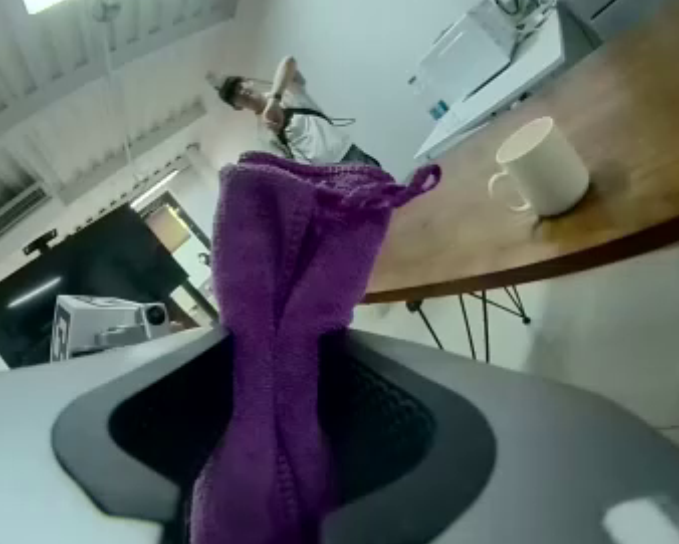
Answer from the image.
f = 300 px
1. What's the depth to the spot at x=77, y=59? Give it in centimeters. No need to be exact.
Estimated at 145 cm.
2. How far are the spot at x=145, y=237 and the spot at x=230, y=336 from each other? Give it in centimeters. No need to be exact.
229 cm or so.
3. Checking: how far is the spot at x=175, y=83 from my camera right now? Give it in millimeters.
2825 mm.
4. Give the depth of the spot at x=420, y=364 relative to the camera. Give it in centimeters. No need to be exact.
It's roughly 9 cm from the lens.
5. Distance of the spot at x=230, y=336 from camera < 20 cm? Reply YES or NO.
YES
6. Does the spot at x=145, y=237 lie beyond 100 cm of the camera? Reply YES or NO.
YES
